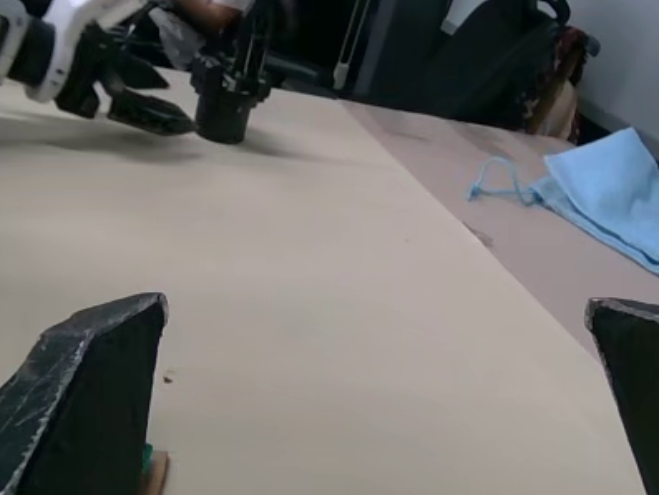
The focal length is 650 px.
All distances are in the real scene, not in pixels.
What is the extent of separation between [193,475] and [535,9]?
912mm

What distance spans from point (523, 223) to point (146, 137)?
349mm

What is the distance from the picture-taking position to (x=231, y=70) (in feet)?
1.77

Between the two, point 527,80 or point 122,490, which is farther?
point 527,80

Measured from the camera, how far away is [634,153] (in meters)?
0.72

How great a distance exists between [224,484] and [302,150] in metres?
0.41

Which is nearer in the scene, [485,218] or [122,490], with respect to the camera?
[122,490]

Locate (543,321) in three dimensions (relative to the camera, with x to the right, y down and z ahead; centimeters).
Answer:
(14.6, 5.1, 44.1)

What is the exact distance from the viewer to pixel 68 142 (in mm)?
482

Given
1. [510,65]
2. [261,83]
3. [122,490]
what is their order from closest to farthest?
[122,490] → [261,83] → [510,65]

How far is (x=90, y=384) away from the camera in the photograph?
7.2 centimetres

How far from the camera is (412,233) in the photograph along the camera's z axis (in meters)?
0.51

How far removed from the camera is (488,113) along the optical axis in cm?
95.1

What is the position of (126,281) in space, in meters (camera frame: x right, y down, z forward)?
(-0.109, 0.019, 0.349)

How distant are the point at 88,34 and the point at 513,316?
358 mm

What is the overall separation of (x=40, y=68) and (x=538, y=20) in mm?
748

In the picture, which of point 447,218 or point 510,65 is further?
point 510,65

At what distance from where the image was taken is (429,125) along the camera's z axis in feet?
2.71

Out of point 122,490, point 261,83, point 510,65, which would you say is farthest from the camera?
point 510,65

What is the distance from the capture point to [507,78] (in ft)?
2.99

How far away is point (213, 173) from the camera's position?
1.658ft

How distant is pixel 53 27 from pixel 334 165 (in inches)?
10.18

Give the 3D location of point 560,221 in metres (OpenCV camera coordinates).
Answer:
(0.232, -0.025, 0.648)
